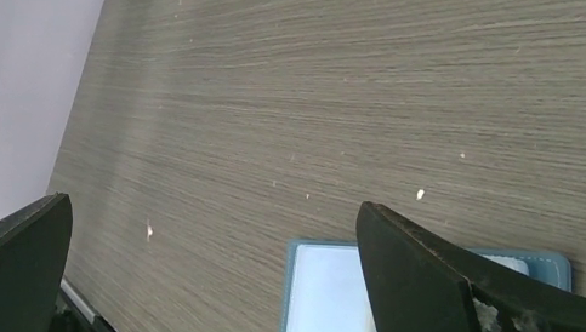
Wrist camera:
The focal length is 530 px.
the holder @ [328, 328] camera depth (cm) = 29.1
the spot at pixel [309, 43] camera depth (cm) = 37.5
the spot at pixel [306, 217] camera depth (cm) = 33.8
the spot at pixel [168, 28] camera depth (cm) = 54.7
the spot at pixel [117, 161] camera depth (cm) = 55.9
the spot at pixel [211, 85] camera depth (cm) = 45.5
